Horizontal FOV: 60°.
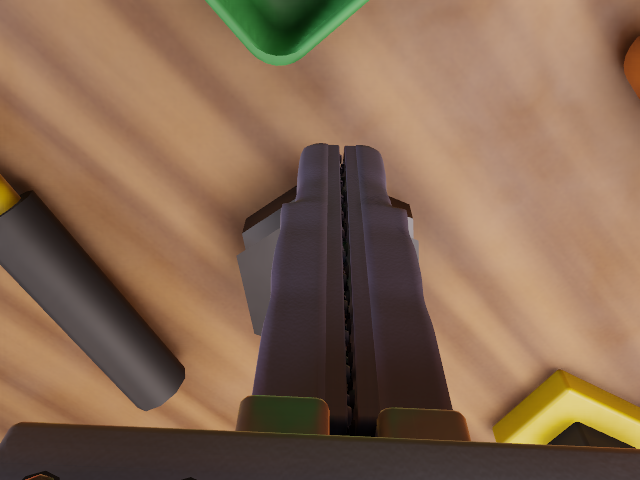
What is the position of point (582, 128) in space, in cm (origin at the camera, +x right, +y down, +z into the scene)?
(9.3, -3.9, 19.5)

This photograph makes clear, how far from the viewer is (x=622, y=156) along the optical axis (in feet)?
0.656

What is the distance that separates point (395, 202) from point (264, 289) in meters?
0.059

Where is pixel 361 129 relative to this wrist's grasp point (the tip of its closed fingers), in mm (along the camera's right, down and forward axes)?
(9, -18, 29)

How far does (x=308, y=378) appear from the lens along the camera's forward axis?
0.083 meters

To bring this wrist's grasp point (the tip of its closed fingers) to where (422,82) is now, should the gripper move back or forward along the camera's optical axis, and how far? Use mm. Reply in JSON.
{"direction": "forward", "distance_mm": 20}

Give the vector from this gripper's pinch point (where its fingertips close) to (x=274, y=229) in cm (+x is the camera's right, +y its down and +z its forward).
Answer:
(-2.3, 1.7, 3.8)

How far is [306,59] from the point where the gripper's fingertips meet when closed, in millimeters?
44

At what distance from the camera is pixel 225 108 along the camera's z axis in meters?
0.193

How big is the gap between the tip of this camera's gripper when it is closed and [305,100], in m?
0.038

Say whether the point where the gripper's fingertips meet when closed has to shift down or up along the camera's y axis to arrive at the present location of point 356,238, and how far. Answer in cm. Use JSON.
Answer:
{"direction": "down", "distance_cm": 2.1}

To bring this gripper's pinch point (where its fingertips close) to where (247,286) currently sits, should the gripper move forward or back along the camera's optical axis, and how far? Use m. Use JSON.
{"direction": "forward", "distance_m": 0.035}

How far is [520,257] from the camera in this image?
0.224 metres

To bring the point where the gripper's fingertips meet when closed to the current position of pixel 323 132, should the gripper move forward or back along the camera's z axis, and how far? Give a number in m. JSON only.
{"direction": "forward", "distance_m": 0.030}

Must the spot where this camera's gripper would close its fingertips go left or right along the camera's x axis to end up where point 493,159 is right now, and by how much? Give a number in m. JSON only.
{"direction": "right", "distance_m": 0.057}

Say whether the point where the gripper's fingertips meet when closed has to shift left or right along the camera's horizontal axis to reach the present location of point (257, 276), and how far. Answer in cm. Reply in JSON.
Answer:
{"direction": "left", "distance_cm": 2.9}

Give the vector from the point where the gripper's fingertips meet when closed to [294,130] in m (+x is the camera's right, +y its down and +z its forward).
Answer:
(-0.015, -0.018, 0.030)

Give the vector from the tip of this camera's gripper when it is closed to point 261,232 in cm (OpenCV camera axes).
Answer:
(-2.8, 1.8, 3.9)
